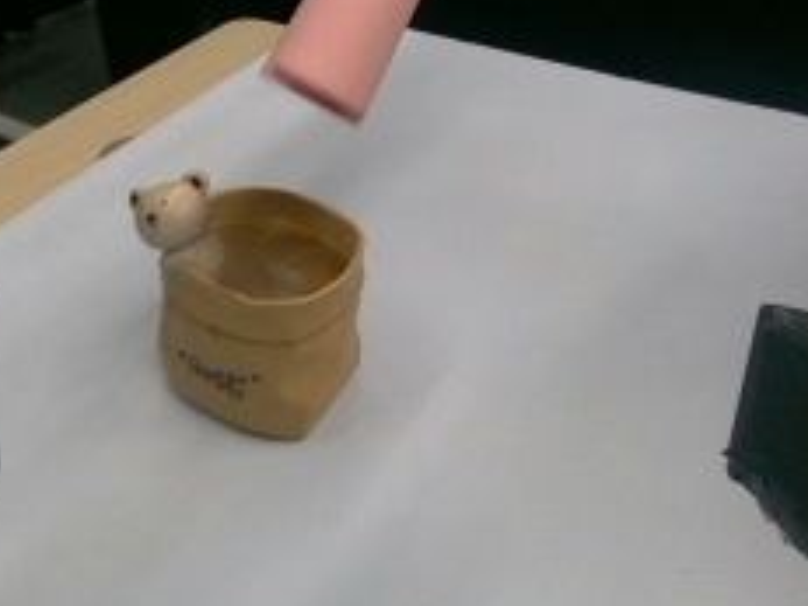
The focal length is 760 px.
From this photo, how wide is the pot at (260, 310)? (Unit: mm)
About 75 mm
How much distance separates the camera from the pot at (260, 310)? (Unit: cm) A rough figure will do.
About 27 cm
